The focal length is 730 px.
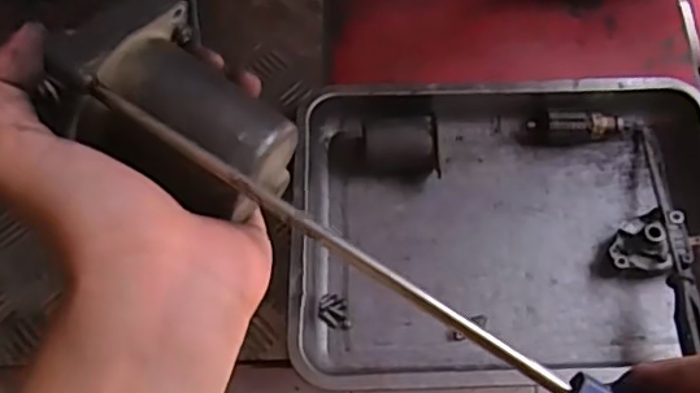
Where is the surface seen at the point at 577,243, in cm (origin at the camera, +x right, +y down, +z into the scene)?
(20.8, 4.3, 65.8)

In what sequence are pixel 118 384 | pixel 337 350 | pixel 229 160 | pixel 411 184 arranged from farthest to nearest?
pixel 411 184, pixel 337 350, pixel 229 160, pixel 118 384

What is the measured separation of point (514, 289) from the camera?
0.638 metres

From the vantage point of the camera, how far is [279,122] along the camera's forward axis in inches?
10.88

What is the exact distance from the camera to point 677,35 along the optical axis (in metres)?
0.753

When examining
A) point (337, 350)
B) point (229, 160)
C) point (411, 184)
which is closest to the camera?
point (229, 160)

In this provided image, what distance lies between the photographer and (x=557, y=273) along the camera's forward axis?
25.40 inches

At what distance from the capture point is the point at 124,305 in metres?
0.218

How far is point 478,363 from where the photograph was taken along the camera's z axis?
1.998 feet

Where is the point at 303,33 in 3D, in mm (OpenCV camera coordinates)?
(-50, -176, 779)

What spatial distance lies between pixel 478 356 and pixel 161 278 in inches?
17.23

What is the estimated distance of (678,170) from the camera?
68.1 cm

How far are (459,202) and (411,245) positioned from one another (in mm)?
63

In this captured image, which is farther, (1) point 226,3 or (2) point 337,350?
(1) point 226,3

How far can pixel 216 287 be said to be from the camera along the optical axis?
0.232 metres

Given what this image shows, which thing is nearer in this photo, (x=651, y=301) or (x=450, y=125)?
(x=651, y=301)

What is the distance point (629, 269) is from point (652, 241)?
0.031m

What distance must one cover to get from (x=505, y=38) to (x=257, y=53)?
0.264m

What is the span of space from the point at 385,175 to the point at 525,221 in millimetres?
138

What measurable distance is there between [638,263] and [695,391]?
43.0cm

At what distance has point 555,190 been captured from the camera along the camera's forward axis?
68.8 cm

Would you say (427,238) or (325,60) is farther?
(325,60)

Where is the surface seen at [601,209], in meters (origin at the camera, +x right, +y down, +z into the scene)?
(0.237, 0.012, 0.675)
